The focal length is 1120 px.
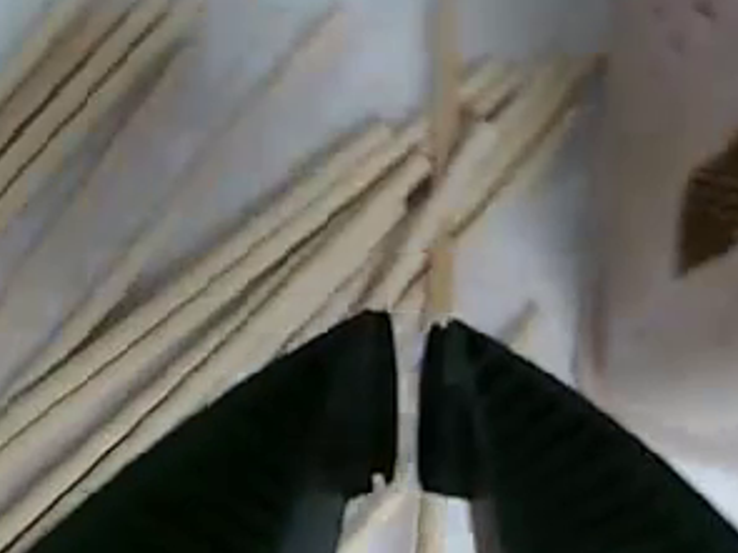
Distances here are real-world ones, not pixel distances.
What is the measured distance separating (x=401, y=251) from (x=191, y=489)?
17.1 centimetres

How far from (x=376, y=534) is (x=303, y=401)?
15.0 cm

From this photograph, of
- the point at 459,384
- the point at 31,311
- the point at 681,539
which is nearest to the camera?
the point at 681,539

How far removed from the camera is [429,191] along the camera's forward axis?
0.279 m

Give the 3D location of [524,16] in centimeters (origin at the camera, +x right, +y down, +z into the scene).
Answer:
(4.1, -6.9, 29.4)

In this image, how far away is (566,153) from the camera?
287mm

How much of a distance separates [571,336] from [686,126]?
0.232 feet

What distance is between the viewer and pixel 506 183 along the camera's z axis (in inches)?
11.14

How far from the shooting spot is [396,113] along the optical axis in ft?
0.932

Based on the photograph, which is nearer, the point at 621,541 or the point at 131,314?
the point at 621,541

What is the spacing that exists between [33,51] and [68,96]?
1.4 centimetres

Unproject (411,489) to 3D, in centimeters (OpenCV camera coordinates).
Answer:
(1.0, 5.0, 26.7)

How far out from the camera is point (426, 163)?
0.280 meters

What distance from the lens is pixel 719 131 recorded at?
0.686 ft

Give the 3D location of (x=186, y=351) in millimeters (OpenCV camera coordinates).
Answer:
(-42, 17, 266)

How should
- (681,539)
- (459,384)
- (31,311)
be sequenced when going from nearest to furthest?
(681,539), (459,384), (31,311)

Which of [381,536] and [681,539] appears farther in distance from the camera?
[381,536]

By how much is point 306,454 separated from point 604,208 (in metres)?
0.180

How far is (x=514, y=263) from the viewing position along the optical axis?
279 millimetres

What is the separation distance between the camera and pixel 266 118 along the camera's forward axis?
0.918ft

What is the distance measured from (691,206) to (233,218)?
0.110 metres

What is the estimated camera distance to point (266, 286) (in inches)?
10.63

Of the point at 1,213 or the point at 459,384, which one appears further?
the point at 1,213
